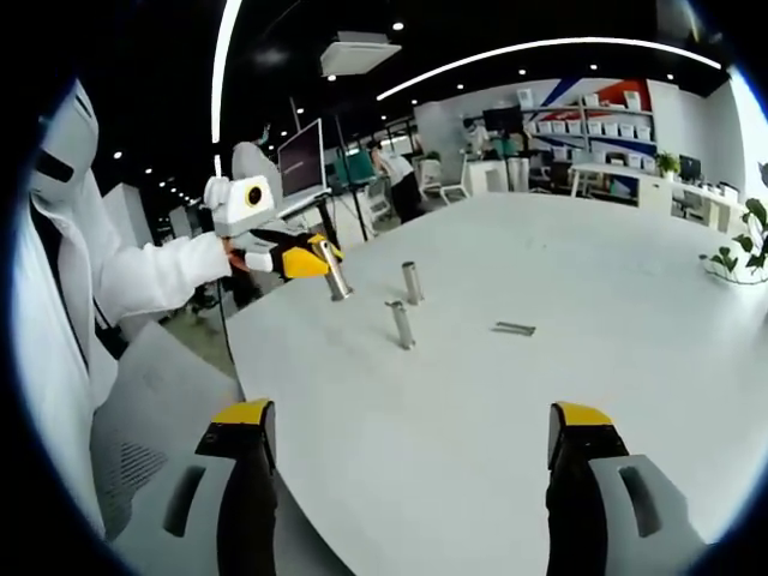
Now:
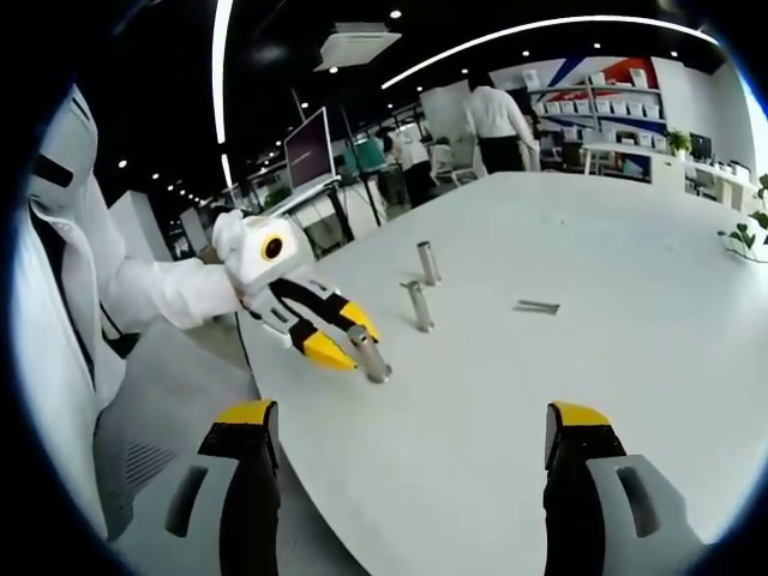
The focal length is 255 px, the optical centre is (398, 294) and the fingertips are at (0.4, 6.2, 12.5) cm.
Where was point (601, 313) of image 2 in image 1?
[578, 335]
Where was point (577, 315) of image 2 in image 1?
[555, 336]
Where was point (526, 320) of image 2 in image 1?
[504, 341]
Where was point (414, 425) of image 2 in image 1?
[397, 438]
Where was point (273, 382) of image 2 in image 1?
[261, 388]
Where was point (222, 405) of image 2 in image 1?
[216, 407]
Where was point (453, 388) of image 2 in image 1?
[432, 404]
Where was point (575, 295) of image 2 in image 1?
[553, 318]
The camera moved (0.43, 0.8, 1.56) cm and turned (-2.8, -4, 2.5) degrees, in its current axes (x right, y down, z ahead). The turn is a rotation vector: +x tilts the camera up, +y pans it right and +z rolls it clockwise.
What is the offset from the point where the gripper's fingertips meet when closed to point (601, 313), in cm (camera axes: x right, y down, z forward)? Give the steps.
Match in image 1: (578, 335)
Lens distortion: too large to triangulate
Depth: about 21.8 cm
Right of the camera: about 22.7 cm
Down from the camera: about 2.2 cm
Offset = (right, down, depth) - fingertips = (22.7, 2.2, 21.8) - (0.4, 6.2, 12.5) = (22.3, -4.0, 9.3) cm
Between the fingers? no
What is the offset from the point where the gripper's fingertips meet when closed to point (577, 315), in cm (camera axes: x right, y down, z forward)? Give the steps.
Match in image 1: (555, 336)
Lens distortion: too large to triangulate
Depth: about 23.2 cm
Right of the camera: about 19.9 cm
Down from the camera: about 2.3 cm
Offset = (right, down, depth) - fingertips = (19.9, 2.3, 23.2) - (0.4, 6.2, 12.5) = (19.5, -3.9, 10.7) cm
Between the fingers? no
